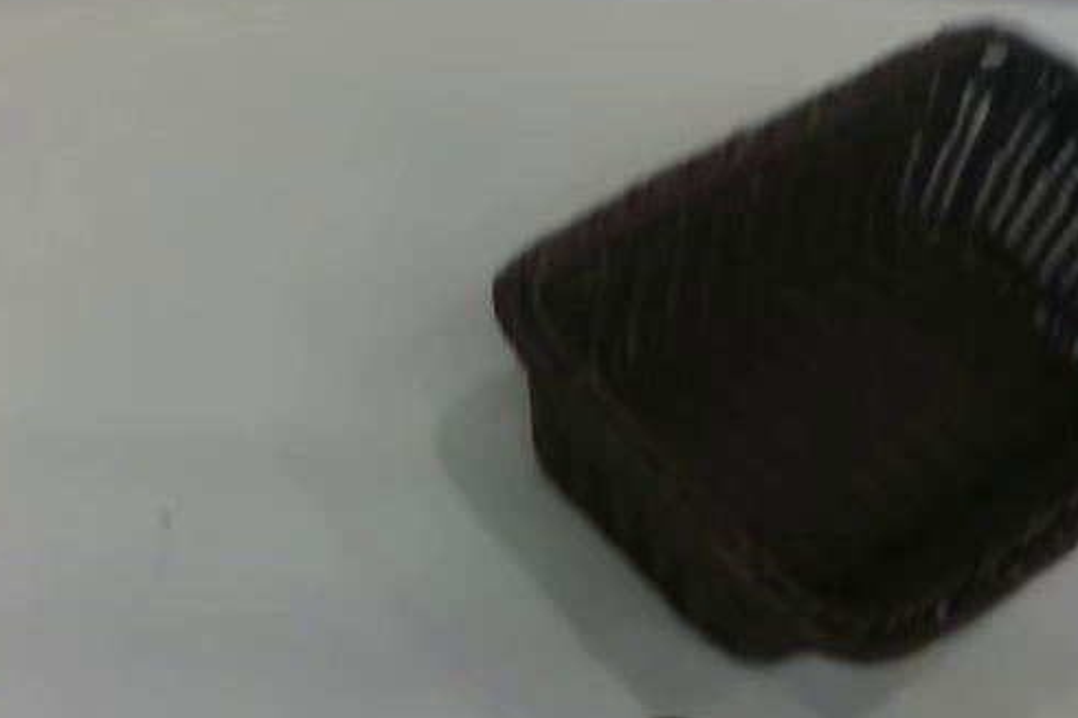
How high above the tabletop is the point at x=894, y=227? 1.5 centimetres.
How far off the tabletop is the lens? 46.0 centimetres.
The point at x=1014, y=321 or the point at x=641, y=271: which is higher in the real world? The point at x=641, y=271.
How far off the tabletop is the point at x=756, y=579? 9.7 centimetres.
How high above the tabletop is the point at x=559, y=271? 9.1 centimetres.
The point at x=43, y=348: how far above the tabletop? 0.0 centimetres.
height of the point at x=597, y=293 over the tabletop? 6.6 centimetres.
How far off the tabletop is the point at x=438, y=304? 0.0 centimetres.
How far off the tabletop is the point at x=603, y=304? 5.9 centimetres.
